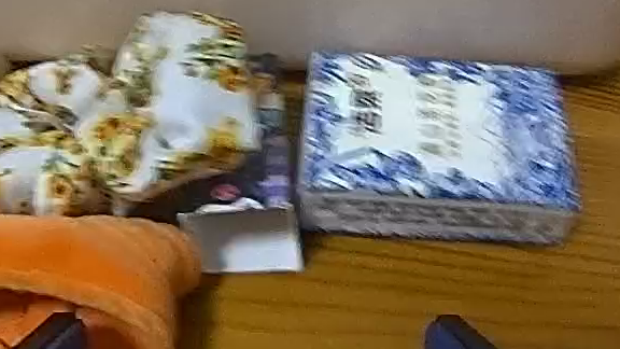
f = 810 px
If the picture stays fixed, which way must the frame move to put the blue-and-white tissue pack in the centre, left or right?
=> right
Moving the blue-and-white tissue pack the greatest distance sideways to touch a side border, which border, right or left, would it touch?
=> left
